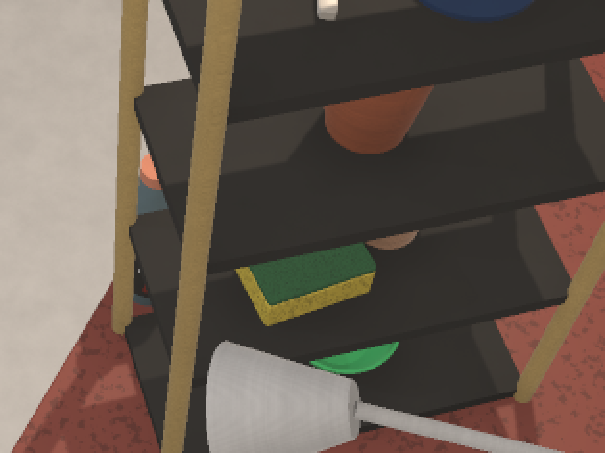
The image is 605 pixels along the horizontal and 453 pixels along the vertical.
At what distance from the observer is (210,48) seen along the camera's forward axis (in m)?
0.74

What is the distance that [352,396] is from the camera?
95.2cm

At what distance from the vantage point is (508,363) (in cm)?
127.4

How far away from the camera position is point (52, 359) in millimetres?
2296

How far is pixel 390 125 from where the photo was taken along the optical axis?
0.96 metres

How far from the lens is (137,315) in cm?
125.2

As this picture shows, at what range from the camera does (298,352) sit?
107.0 cm

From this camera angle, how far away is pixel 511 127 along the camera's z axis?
3.343 feet

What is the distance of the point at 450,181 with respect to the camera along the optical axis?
38.74 inches
